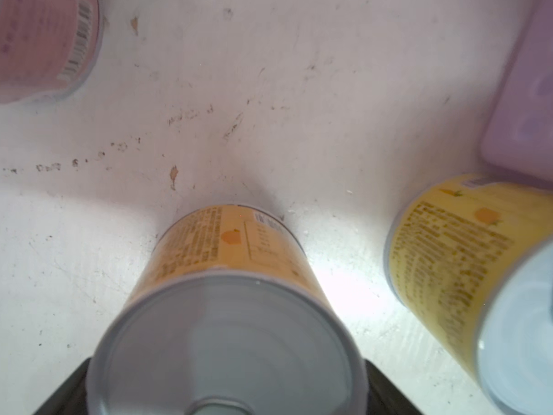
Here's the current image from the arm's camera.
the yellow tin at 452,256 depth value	127 millimetres
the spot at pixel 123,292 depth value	152 millimetres
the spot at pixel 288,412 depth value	89 millimetres
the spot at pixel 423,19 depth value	136 millimetres
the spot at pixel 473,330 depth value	113 millimetres
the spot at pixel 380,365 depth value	186 millimetres
